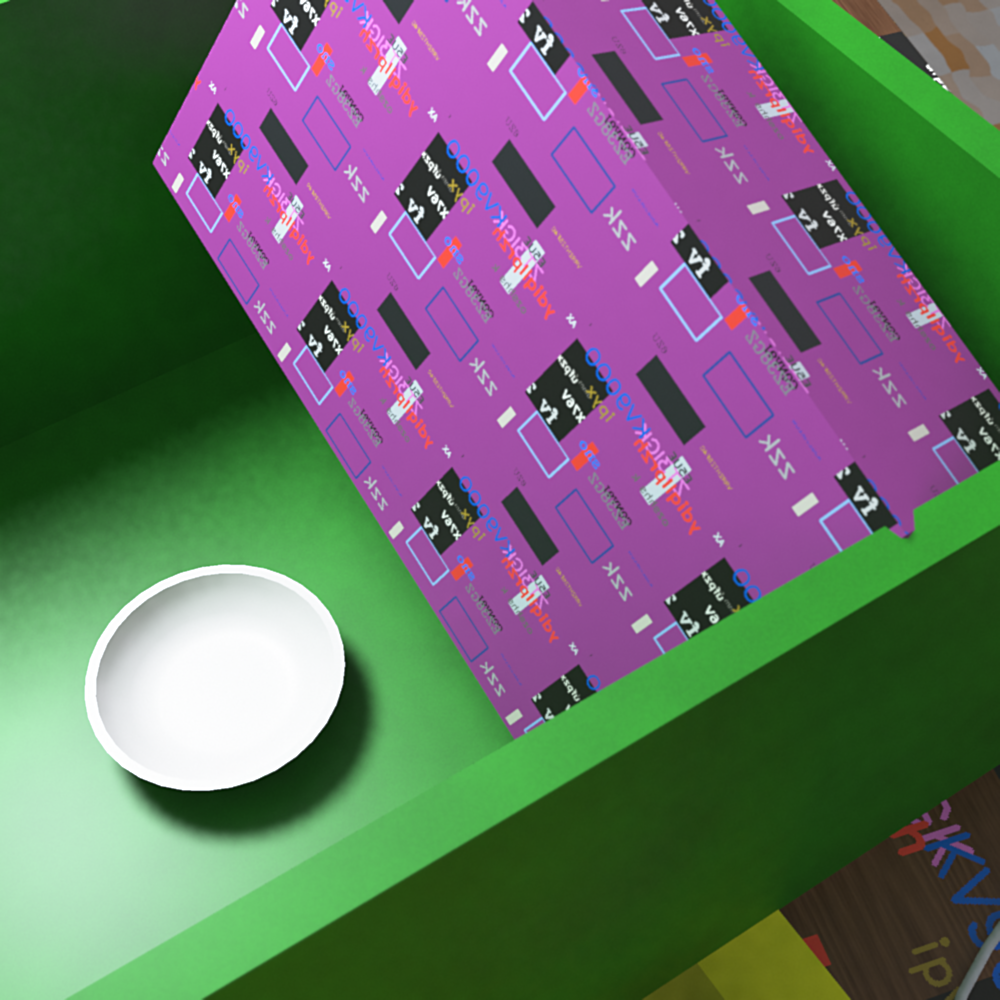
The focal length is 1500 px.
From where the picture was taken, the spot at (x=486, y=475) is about 391 mm away.
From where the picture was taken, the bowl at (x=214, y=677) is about 480 mm away.
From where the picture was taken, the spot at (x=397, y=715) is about 475 mm away.
